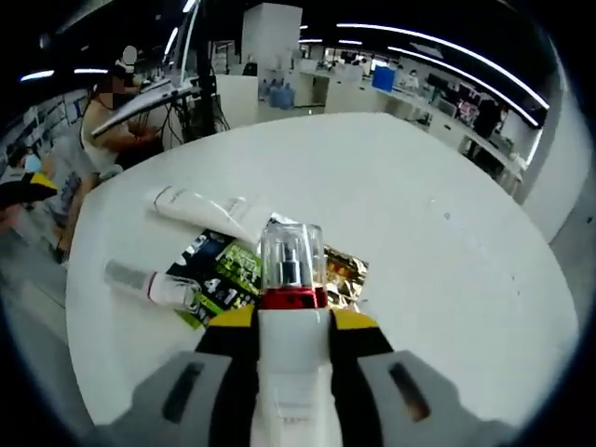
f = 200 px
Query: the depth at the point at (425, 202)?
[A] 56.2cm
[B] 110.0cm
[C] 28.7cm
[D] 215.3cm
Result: [C]
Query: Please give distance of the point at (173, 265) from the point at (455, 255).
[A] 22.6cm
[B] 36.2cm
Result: [B]
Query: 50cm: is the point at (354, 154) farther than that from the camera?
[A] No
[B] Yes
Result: [A]
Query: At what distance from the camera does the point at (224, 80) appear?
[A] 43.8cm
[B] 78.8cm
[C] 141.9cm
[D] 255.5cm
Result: [C]
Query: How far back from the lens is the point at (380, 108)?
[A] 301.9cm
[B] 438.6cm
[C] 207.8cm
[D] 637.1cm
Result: [C]
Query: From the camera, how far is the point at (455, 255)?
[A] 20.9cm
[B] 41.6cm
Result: [A]
